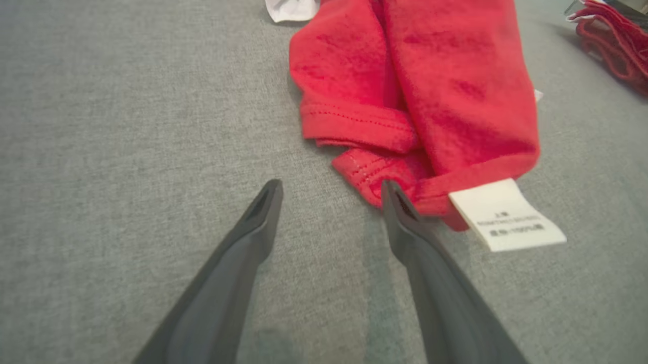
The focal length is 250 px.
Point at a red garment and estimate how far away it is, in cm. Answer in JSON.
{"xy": [408, 70], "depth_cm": 11.9}
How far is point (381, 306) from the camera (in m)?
0.099
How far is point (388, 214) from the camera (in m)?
0.094
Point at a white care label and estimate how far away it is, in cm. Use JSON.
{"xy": [498, 213], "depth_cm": 8.8}
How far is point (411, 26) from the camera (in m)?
0.119
